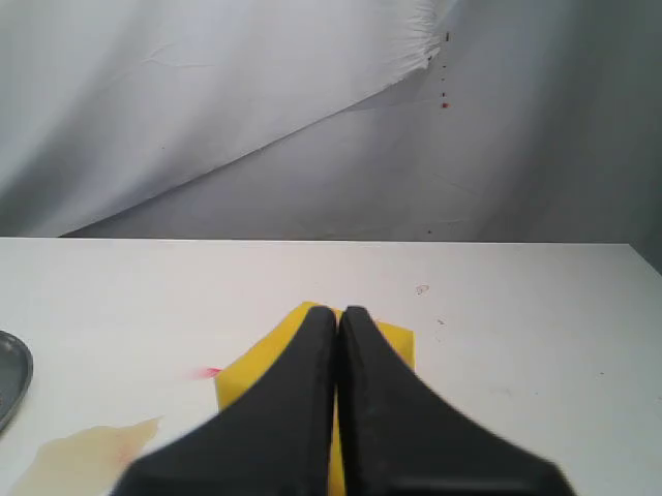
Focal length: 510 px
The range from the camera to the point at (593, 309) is 0.54 m.
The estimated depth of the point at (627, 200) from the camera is 0.76 m.
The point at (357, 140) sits 0.73 m from the camera.
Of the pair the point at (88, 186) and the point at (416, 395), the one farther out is the point at (88, 186).
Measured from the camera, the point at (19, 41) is 0.66 m away.
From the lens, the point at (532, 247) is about 0.67 m away.
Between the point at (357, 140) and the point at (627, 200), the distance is 0.41 m.
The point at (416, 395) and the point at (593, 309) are 0.54 m apart.
